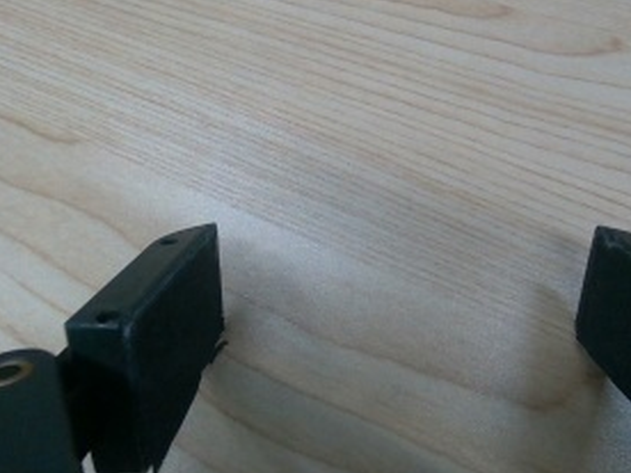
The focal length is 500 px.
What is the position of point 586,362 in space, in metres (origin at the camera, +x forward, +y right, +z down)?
(0.098, 0.056, 0.026)

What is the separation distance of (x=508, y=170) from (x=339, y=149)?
43 mm

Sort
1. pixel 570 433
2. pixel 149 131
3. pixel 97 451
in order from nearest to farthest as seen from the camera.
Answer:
1. pixel 97 451
2. pixel 570 433
3. pixel 149 131

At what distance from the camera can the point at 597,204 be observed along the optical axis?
0.11 metres

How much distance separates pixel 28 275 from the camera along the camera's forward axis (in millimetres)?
117

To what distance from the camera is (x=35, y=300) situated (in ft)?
0.37

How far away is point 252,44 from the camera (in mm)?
146

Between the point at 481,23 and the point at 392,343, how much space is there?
3.99 inches

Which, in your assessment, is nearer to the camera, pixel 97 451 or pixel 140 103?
pixel 97 451

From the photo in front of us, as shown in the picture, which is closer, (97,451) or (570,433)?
(97,451)

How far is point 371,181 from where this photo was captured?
12.2 centimetres

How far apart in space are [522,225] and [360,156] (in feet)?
0.14

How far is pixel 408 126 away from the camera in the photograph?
12.9 cm

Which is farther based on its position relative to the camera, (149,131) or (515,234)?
(149,131)

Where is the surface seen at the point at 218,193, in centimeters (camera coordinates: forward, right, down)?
(12.3, -2.3, -1.1)

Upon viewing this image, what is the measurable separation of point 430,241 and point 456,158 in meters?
0.03

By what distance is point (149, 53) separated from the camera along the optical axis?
147 millimetres

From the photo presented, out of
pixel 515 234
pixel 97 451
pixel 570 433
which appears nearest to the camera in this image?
pixel 97 451

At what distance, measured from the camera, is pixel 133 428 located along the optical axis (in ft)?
0.22

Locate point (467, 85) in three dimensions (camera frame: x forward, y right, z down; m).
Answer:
(0.134, 0.042, -0.042)

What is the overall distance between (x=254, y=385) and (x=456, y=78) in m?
0.10

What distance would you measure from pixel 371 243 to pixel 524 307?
3.6cm

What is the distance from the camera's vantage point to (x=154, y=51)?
5.81 inches
